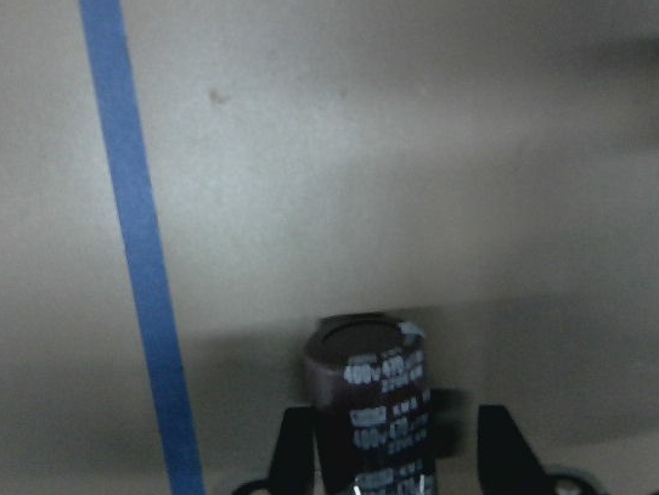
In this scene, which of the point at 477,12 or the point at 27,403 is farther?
the point at 27,403

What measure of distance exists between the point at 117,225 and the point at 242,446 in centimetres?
7.2

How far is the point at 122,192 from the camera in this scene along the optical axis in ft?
0.484

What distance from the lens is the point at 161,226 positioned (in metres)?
0.150

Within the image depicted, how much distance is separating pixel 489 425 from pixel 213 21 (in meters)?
0.122

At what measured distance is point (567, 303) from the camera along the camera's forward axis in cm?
15.0

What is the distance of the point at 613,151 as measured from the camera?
0.138 m

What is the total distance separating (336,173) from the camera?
0.143 m

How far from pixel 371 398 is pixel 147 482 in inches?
3.27

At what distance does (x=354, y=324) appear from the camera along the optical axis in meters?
0.149

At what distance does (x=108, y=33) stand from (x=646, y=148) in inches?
5.34

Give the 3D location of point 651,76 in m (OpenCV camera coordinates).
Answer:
(0.078, -0.042, 0.133)

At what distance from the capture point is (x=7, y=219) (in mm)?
151

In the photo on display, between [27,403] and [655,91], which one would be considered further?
[27,403]

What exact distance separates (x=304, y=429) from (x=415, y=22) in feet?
0.342

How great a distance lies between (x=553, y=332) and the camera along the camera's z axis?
0.152 meters

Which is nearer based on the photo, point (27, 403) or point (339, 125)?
point (339, 125)

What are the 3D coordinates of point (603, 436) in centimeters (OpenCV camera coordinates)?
(7.9, 5.4, 16.0)

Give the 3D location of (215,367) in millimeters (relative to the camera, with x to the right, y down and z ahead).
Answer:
(-32, 34, 160)

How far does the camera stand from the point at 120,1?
0.443 feet

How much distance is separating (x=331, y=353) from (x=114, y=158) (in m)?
0.074
